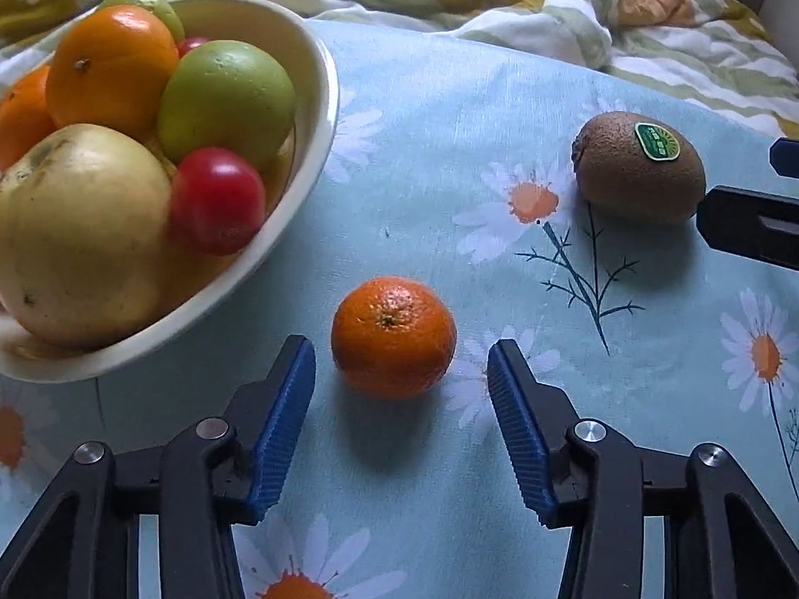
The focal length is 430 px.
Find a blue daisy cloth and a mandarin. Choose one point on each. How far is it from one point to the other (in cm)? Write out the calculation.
Blue daisy cloth: pixel (399, 563), depth ≈ 10.3 cm
Mandarin: pixel (392, 328), depth ≈ 11.1 cm
Offset in the image plane ≈ 7.4 cm
Depth offset = 11.1 - 10.3 = 0.8 cm
Total distance = √(offset in the image plane² + depth offset²) = √(7.4² + 0.8²) = 7.4 cm
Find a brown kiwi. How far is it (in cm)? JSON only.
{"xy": [622, 180], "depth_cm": 14.7}
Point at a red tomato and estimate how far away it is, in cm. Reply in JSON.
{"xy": [216, 189], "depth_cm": 10.9}
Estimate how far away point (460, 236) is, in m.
0.162
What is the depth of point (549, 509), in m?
0.062
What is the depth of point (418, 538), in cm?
10.8
